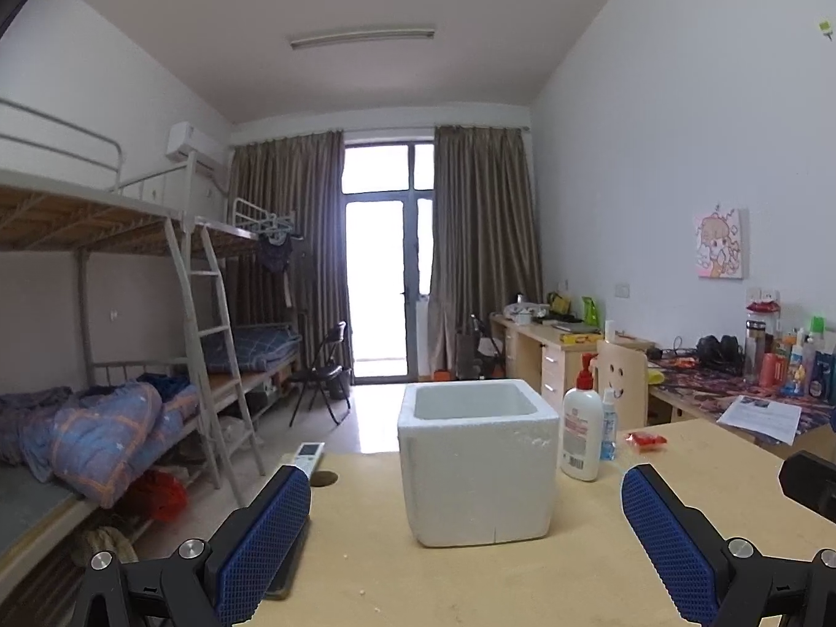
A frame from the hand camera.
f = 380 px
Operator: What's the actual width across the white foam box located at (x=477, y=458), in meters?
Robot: 0.171 meters
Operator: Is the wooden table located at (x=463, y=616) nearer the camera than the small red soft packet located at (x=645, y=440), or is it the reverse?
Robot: the wooden table
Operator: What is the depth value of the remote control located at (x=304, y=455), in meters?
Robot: 0.606 meters
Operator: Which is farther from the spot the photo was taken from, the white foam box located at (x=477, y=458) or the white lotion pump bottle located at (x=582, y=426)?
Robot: the white lotion pump bottle
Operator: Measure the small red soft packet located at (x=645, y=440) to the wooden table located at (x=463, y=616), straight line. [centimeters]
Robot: 48.8 centimeters
